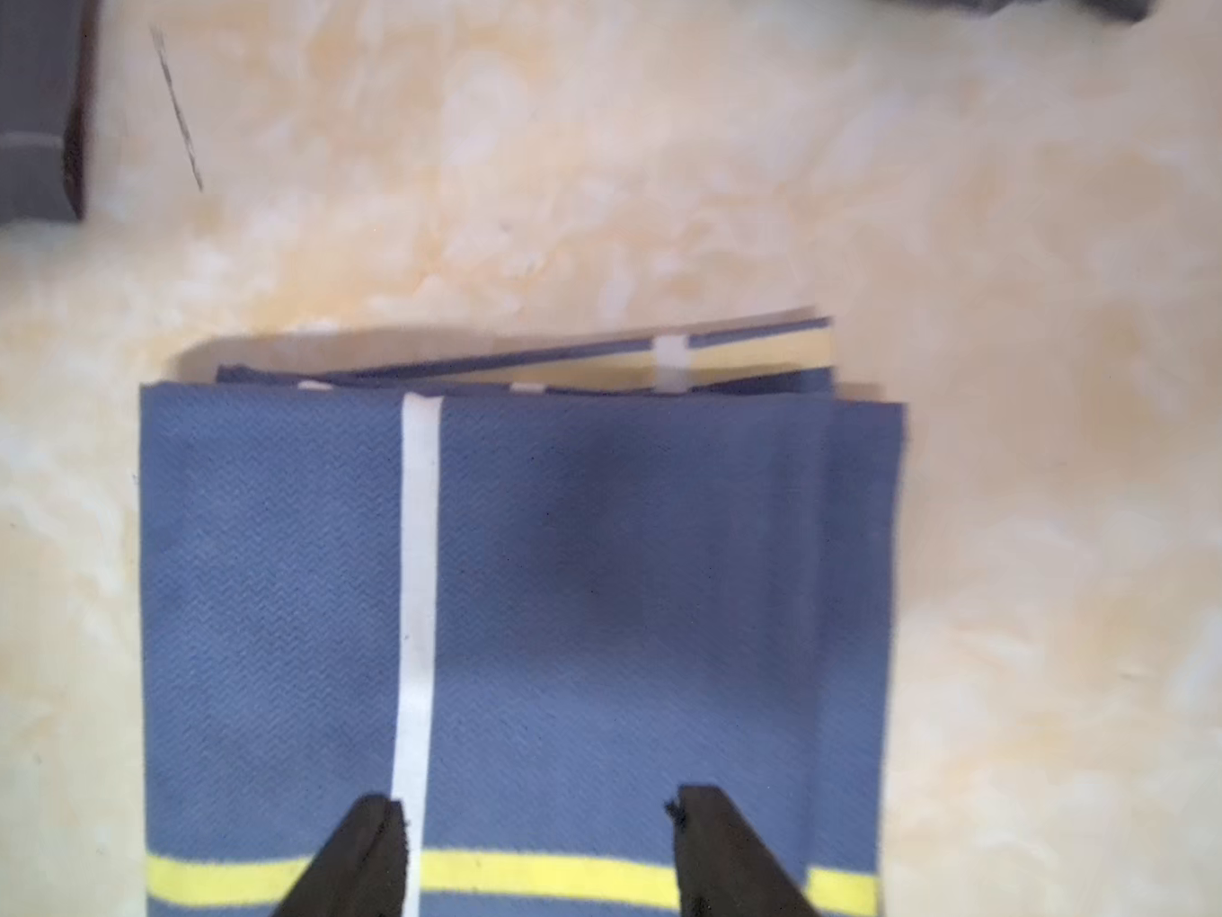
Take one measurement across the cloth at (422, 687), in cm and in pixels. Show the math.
Actual size ≈ 17.0 cm
Opposite edges: (146, 694), (886, 677)
Apparent size = √((886 − 146)² + (694 − 677)²) = 740 px
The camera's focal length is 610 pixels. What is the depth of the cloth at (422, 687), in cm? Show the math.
Distance from the camera = focal length × actual size ÷ apparent size = 610 × 17.0 ÷ 740 = 14.0 cm
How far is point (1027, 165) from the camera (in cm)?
14.3
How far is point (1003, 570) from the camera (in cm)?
14.2
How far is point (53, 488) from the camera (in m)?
0.156
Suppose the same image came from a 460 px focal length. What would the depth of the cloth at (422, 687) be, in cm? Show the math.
Distance from the camera = focal length × actual size ÷ apparent size = 460 × 17.0 ÷ 740 = 10.6 cm
